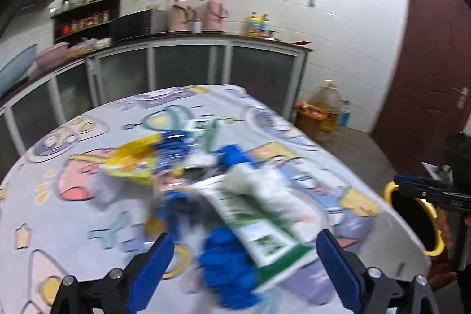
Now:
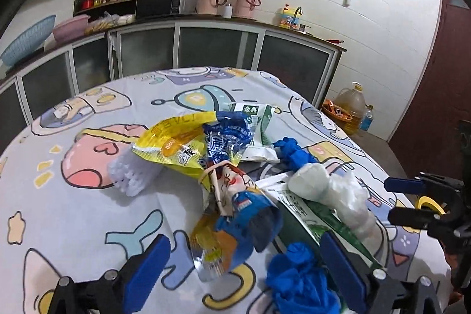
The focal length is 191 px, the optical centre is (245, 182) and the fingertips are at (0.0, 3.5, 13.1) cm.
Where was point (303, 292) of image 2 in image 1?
[225, 266]
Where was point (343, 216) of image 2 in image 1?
[265, 205]
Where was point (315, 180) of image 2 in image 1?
[236, 177]
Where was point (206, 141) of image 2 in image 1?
[155, 157]
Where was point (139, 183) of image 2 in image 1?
[111, 193]
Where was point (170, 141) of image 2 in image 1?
[130, 159]
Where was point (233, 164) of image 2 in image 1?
[174, 172]
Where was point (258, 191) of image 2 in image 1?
[189, 190]
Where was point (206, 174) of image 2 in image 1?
[152, 181]
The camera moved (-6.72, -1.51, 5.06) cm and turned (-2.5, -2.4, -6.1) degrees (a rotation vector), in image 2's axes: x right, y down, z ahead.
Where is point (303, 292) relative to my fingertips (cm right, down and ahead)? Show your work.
In image 1: (225, 266)
Lens distortion: too large to triangulate
Estimated depth ≈ 12.6 cm
Right of the camera ≈ 4.6 cm
Down from the camera ≈ 8.7 cm
From the fingertips = (right, down, depth) - fingertips = (4.6, 8.7, 12.6) - (0.0, 3.5, 13.1) = (4.6, 5.2, -0.5) cm
Is that point where the fingertips would close? no
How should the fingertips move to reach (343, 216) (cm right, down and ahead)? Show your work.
In image 1: (265, 205)
Lens distortion: too large to triangulate
Estimated depth ≈ 16.7 cm
Right of the camera ≈ 9.7 cm
Down from the camera ≈ 3.4 cm
From the fingertips = (right, down, depth) - fingertips = (9.7, 3.4, 16.7) - (0.0, 3.5, 13.1) = (9.7, -0.1, 3.6) cm
Is that point where the fingertips would close? no
